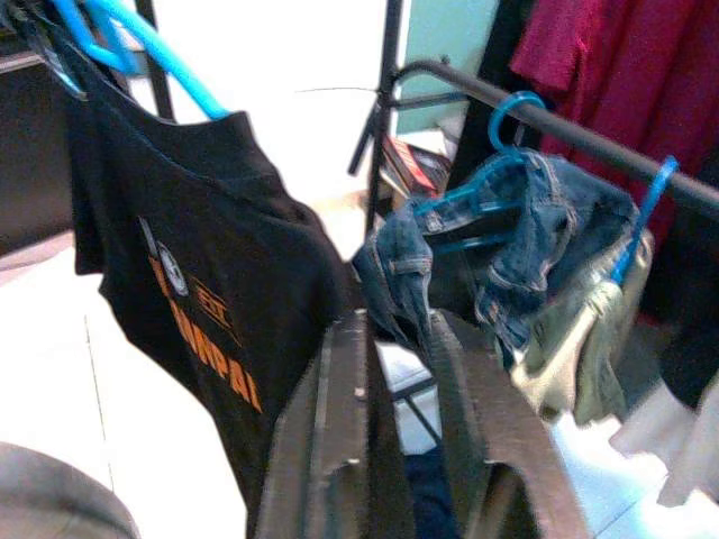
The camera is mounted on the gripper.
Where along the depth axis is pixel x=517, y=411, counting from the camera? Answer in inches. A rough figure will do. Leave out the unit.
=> 3
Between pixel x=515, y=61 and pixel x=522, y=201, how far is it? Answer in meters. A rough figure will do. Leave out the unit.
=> 0.19
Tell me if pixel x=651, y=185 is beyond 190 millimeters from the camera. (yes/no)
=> yes
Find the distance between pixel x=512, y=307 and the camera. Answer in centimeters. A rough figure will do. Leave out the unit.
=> 47
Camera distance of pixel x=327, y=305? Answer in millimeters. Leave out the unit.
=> 115
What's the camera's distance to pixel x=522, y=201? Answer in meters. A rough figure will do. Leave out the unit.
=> 0.46
